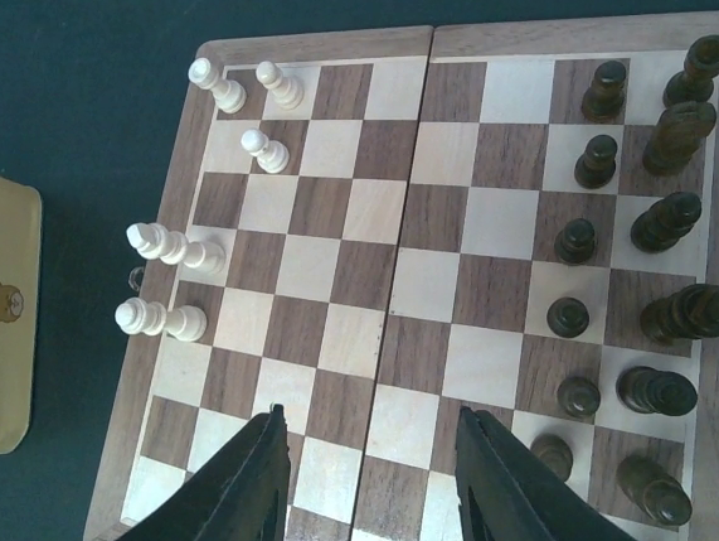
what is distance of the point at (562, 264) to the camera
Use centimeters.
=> about 20.1 cm
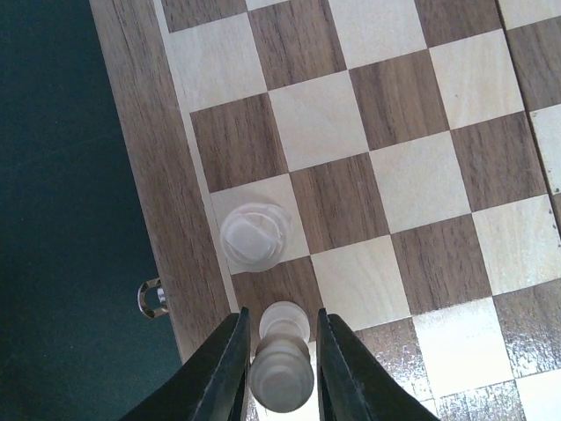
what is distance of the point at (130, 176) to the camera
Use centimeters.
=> about 15.1 cm
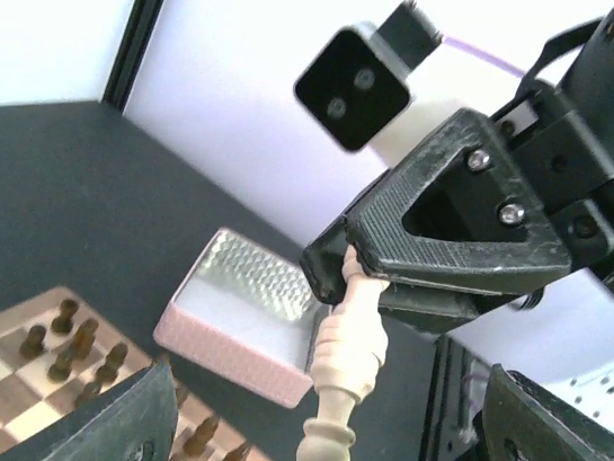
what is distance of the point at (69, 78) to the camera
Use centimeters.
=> about 73.1 cm
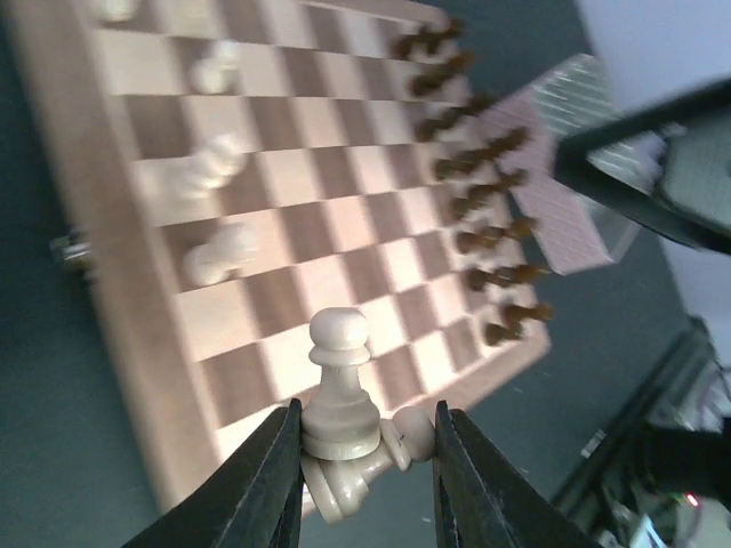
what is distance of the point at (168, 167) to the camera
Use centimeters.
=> about 20.1 cm
